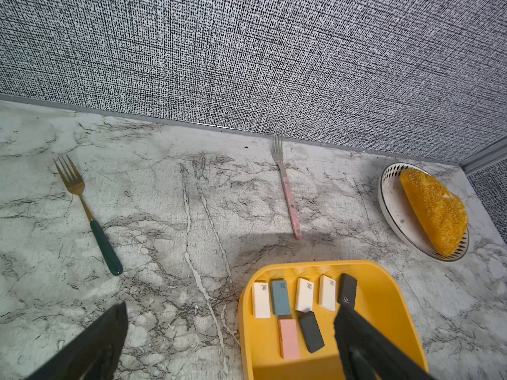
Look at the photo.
### If the arm must approach the pink-handled fork at x=277, y=140 from the side without crossing over the green-handled fork at x=70, y=176 in the image, should it come from the right or left? Format: JSON
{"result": "right"}

### Rotating the image by a half turn, which half holds the green-handled fork at x=70, y=176, right or left? Format: JSON
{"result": "right"}

